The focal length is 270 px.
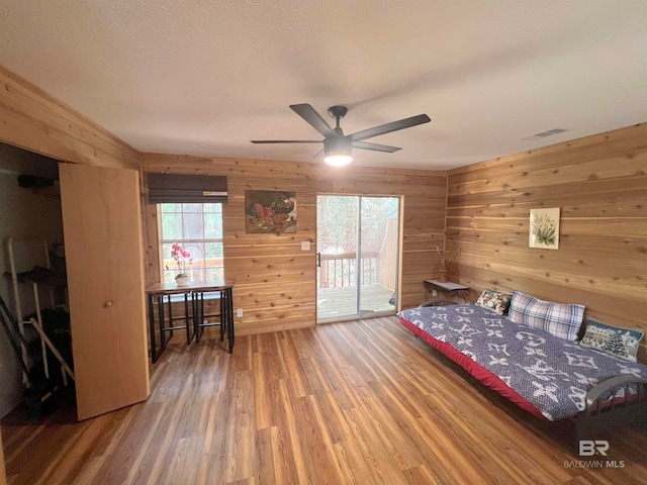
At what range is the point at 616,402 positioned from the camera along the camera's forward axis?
200 cm

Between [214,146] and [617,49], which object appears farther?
[214,146]

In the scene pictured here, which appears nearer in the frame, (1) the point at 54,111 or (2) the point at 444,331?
(1) the point at 54,111

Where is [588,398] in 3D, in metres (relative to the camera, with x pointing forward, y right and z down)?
(1.90, 1.88, 1.11)

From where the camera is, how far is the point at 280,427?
2.13 m

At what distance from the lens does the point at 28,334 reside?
2422 millimetres

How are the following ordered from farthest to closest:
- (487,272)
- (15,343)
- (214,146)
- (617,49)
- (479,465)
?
(487,272), (214,146), (15,343), (479,465), (617,49)

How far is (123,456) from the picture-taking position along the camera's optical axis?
1871 mm

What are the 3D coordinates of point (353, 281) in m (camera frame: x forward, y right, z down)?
(4.68, 0.52, 0.68)

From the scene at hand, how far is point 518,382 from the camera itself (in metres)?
2.19

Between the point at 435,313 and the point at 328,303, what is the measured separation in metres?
1.81

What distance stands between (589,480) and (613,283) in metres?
1.83

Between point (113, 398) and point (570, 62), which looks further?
point (113, 398)

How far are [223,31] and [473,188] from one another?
413 cm

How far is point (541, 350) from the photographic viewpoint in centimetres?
263

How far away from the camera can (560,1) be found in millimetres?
1052

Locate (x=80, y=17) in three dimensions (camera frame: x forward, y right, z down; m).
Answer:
(1.13, -1.02, -0.95)

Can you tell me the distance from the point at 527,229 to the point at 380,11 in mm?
3410

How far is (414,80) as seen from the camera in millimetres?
1646

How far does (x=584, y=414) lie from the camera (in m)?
1.90

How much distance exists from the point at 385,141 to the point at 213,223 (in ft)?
8.27

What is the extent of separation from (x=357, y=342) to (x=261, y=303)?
1.48 metres

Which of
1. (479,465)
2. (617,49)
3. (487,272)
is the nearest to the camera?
(617,49)
